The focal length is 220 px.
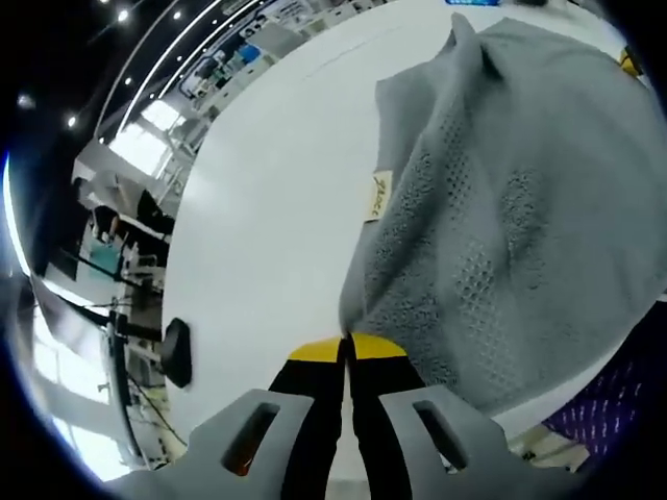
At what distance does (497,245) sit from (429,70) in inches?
7.99

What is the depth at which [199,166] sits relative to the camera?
53.2 cm

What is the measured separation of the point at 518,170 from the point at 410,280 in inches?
3.87

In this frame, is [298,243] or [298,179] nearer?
[298,243]

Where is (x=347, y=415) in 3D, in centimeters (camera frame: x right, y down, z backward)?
(0.3, 9.9, -9.8)

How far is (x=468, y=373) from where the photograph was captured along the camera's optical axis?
0.08 metres

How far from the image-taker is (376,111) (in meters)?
0.19

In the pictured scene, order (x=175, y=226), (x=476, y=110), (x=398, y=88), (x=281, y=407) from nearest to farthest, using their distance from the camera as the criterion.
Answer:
(x=281, y=407)
(x=476, y=110)
(x=398, y=88)
(x=175, y=226)

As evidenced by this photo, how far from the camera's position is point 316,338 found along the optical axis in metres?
0.13

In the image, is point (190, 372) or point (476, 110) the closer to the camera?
point (476, 110)

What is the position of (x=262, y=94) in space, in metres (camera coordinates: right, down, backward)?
(-0.223, -0.415, -0.489)

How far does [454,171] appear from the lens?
11.9cm

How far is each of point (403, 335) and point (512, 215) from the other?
90 millimetres

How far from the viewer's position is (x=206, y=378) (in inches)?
7.12

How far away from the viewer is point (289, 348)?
0.14m

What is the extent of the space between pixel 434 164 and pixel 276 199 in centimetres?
15.4

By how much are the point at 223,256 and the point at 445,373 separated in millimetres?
247

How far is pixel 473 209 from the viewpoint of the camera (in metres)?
0.11

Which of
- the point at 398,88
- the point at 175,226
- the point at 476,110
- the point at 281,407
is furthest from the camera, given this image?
the point at 175,226

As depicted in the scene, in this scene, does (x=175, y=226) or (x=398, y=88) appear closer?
(x=398, y=88)

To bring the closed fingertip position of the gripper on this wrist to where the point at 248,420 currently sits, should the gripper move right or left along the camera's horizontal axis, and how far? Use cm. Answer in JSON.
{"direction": "left", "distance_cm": 2.4}

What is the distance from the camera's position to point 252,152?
12.11 inches

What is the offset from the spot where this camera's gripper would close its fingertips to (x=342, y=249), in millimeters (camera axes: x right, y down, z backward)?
(3, -46, -26)

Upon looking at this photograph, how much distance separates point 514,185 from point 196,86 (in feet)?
20.23

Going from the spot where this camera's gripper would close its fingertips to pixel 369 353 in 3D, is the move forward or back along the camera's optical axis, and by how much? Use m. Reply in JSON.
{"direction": "back", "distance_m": 0.042}

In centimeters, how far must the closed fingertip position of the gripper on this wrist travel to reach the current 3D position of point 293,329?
4.0

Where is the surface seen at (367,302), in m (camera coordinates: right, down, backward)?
(0.015, 0.035, -0.126)
